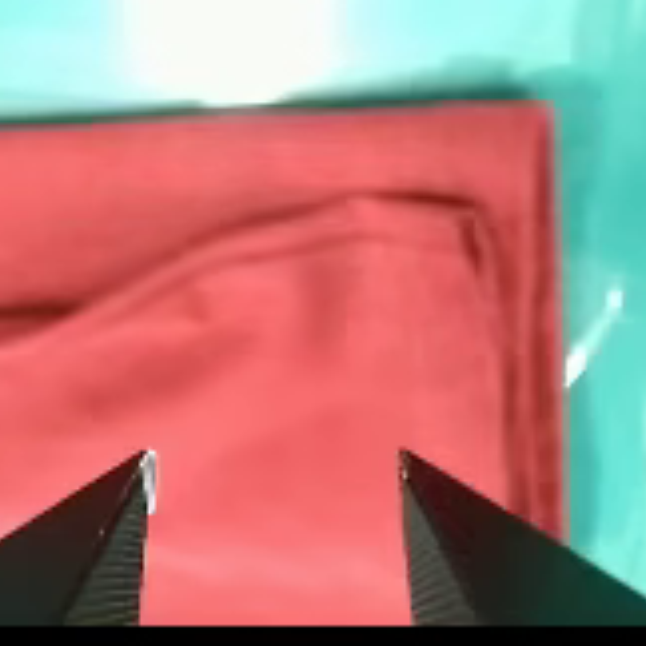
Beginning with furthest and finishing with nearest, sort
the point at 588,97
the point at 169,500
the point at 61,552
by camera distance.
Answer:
the point at 169,500
the point at 588,97
the point at 61,552

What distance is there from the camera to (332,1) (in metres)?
0.204

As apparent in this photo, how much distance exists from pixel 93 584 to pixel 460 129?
13.2 centimetres

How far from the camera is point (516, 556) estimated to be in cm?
12.8

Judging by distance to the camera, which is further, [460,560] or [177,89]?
[177,89]

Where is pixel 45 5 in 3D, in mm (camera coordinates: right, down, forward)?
(-68, -78, 220)

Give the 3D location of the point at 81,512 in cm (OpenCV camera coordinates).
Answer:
(-3.6, 2.8, 13.2)

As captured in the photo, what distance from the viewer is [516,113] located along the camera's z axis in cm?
20.4

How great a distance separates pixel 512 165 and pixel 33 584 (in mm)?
143

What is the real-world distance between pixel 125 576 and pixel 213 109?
0.401ft

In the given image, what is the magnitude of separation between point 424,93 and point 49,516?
127mm

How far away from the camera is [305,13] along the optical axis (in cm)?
20.7

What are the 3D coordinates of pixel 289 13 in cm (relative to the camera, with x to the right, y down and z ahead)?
(-0.8, -7.0, 20.8)

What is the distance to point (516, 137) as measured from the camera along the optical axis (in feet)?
0.675

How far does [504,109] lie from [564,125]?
1.3cm

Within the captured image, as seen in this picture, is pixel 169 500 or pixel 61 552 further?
pixel 169 500

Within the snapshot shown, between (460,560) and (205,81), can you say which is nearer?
(460,560)

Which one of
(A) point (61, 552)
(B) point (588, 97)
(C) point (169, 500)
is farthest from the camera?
(C) point (169, 500)

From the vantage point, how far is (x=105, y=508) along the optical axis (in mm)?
135

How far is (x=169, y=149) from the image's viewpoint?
228 millimetres

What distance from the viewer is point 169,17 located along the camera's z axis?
0.214 meters

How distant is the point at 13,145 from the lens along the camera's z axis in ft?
0.780

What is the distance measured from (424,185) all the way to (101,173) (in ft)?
0.274
